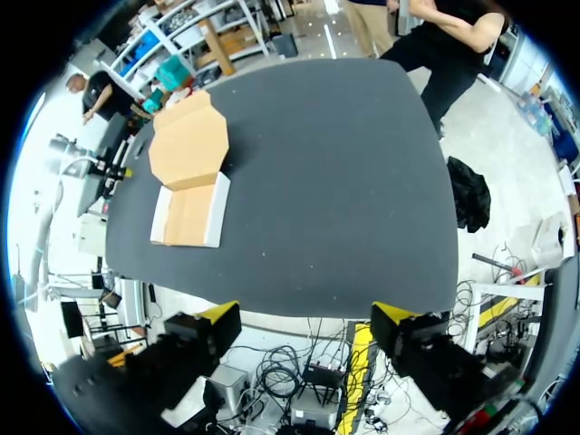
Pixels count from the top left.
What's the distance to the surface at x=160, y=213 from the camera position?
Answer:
Somewhere near 37.4 centimetres.
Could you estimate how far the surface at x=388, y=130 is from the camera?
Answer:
Roughly 31.9 centimetres from the viewpoint.
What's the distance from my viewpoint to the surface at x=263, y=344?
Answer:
I'd say 92.7 centimetres.
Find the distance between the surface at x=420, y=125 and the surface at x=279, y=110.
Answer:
Estimated: 32.5 centimetres.
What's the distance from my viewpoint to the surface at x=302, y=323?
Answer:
That's 96.9 centimetres.
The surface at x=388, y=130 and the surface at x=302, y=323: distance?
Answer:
They're about 98.1 centimetres apart.
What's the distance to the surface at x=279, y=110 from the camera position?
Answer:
It's about 38.4 centimetres away.
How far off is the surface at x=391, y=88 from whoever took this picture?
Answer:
Roughly 33.9 centimetres.
